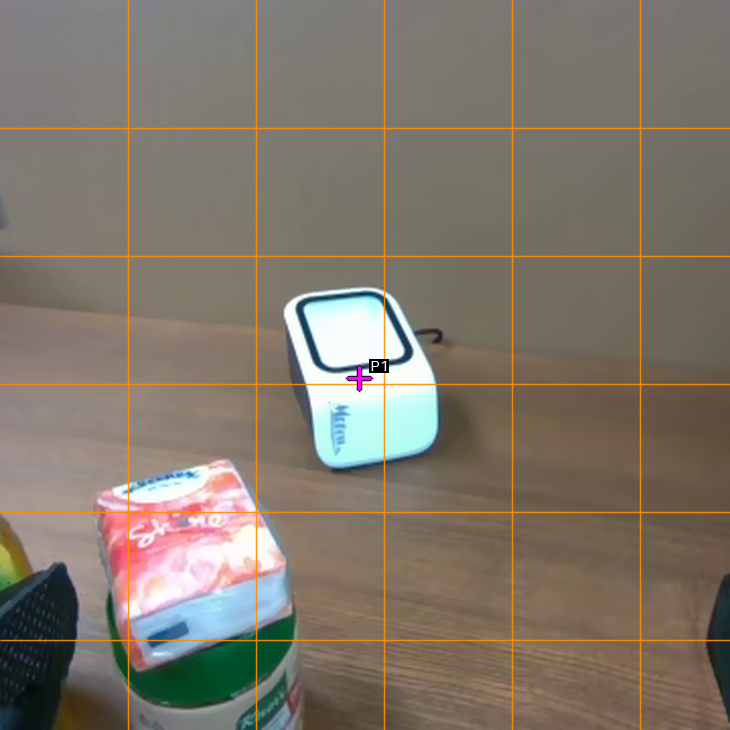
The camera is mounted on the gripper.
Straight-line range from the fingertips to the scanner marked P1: 348 mm.
